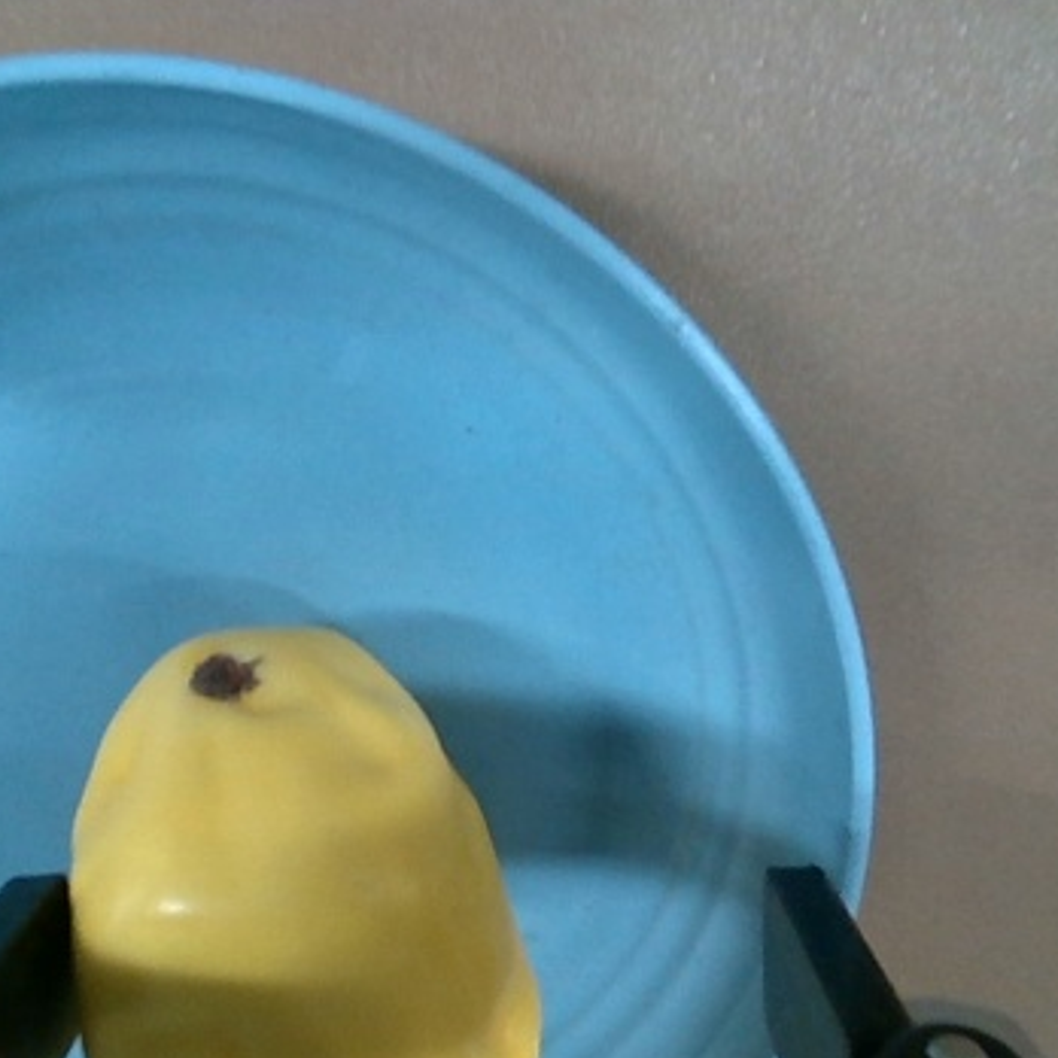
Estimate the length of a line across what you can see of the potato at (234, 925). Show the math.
Actual span ≈ 5.3 cm
Edge pixels: (74, 925), (515, 925)
Span in pixels = 515 - 74 = 441 px
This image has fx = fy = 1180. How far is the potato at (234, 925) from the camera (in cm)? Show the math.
Distance from the camera = focal length * actual span / span in pixels = 1180 * 5.3 / 441 = 14.2 cm
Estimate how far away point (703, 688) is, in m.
0.17
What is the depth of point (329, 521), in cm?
17.1
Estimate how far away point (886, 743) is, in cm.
18.1
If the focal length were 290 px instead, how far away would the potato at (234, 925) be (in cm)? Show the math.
Distance from the camera = focal length * actual span / span in pixels = 290 * 5.3 / 441 = 3.5 cm
